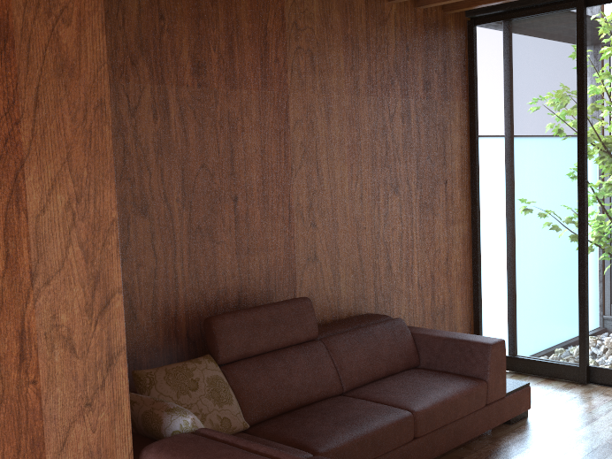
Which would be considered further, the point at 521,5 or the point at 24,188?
the point at 521,5

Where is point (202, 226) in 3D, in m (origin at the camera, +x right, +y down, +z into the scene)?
(-0.47, -0.01, 3.54)

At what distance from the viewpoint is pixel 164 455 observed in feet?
7.52

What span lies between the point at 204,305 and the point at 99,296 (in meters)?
1.37

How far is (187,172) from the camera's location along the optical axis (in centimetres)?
348

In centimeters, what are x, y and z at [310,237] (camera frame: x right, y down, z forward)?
(2, 4, 407)

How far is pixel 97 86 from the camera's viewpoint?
2186mm

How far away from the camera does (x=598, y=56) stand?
4.60 m

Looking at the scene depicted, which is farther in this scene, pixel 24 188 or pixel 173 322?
pixel 173 322

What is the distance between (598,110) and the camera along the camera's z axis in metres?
4.62

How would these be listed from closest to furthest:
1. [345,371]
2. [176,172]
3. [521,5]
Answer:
[176,172] < [345,371] < [521,5]

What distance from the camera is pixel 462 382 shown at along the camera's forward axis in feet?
12.5

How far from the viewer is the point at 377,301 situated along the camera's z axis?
14.7ft

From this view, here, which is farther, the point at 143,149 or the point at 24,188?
the point at 143,149

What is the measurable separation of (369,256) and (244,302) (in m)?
0.96

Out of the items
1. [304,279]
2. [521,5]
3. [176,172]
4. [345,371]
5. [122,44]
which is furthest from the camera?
[521,5]

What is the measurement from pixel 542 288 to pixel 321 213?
5.44ft

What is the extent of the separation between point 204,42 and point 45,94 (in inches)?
61.1

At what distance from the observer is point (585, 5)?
15.0ft

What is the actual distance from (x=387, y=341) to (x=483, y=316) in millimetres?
1409

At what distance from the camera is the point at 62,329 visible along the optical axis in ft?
6.96

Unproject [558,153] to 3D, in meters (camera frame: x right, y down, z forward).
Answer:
(1.52, -0.46, 4.76)

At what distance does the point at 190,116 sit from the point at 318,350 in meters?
1.23
